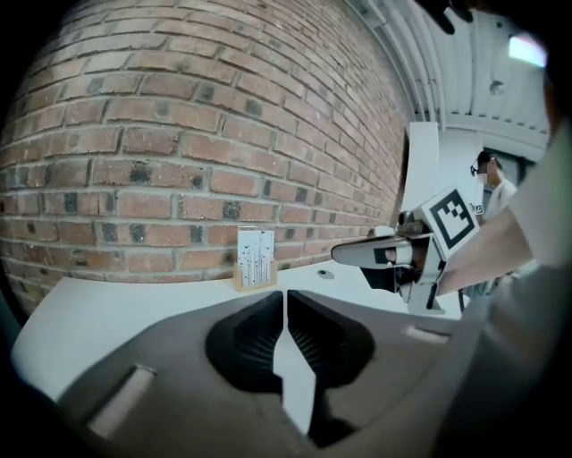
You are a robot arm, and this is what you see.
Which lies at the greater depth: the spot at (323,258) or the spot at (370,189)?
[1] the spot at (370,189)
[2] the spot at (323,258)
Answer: [1]
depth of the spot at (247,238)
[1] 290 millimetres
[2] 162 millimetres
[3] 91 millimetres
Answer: [1]
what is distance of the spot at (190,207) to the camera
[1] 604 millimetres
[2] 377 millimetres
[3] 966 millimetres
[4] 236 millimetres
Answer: [4]
